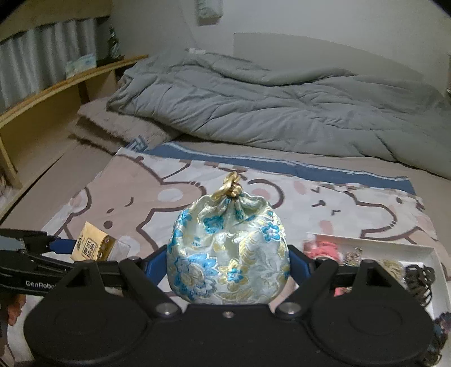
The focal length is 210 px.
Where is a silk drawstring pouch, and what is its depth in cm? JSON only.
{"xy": [228, 254], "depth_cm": 11.5}
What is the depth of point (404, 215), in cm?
40.1
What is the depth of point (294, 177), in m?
0.522
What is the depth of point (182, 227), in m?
0.121
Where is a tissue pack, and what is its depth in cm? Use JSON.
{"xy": [92, 247], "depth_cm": 18.4}
